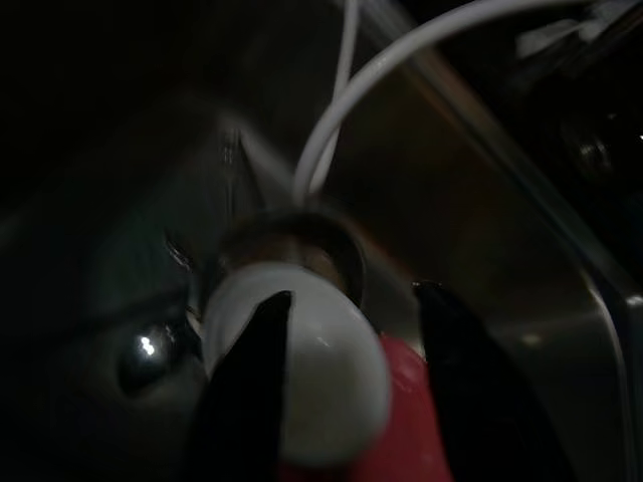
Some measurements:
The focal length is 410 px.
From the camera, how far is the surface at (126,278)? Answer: 33.9 cm
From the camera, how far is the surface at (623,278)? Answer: 36.6 cm
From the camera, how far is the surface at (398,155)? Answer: 34.6 cm
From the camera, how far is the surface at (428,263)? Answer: 41.4 cm
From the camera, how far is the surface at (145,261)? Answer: 35.1 cm
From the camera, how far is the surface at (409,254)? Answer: 41.7 cm
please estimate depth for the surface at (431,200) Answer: 36.5 cm
